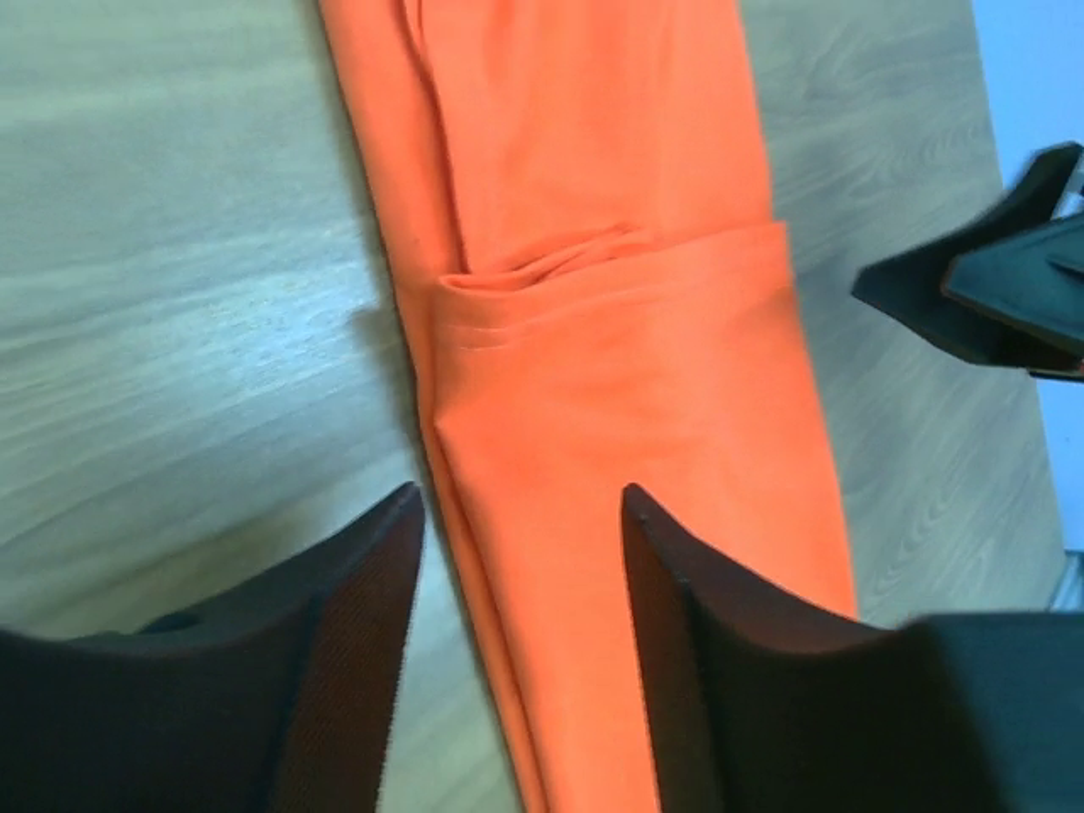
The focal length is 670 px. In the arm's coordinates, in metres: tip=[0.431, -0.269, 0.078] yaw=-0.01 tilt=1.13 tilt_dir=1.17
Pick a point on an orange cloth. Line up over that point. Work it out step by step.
Orange cloth: pixel (566, 160)
Where the gripper would land: (404, 497)
Gap right in the image ~ 0.045 m
Gap up in the image ~ 0.109 m
Image right, in the arm's axes = (cos(yaw), sin(yaw)) = (cos(-0.01), sin(-0.01)) = (1.000, -0.010)
Image up, in the arm's axes = (-sin(yaw), cos(yaw)) = (0.010, 1.000)
Move = gap right * image right + gap up * image up = 0.045 * (1.000, -0.010) + 0.109 * (0.010, 1.000) = (0.046, 0.109) m
New position = tip + move = (0.431, -0.269) + (0.046, 0.109) = (0.477, -0.160) m
Length of the move = sqrt(0.046**2 + 0.109**2) = 0.118 m
Lined up to begin with (within 0.02 m)? 0.118 >= 0.02, so no
